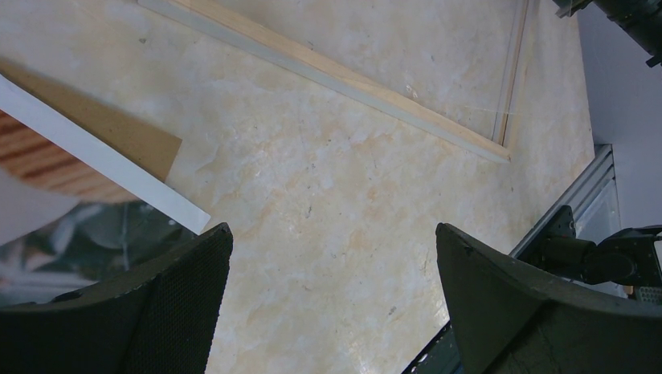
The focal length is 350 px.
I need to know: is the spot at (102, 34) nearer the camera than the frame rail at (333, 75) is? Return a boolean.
True
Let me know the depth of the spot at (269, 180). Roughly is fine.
285 millimetres
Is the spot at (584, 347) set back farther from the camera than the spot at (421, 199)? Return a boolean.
False
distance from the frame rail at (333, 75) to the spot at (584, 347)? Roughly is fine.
285 millimetres
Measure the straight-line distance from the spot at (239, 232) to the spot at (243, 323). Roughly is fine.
75 millimetres
